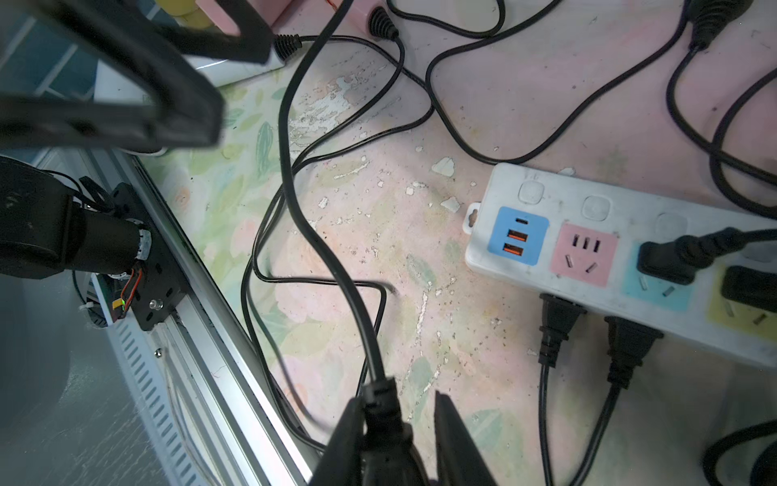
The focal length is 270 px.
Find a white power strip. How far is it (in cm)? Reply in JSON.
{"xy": [559, 231], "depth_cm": 18.8}
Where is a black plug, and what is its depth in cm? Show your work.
Position in the image: (632, 338)
Edges: (613, 385), (635, 322)
Size in the image = √((635 - 613)² + (385 - 322)²) = 67 px
True size ≈ 4.0 cm
Distance from the camera = focal length · true size / size in the image = 270 · 4.0 / 67 = 16.1 cm
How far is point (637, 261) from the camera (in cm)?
17.3
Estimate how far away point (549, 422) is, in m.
0.193
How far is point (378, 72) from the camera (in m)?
0.295
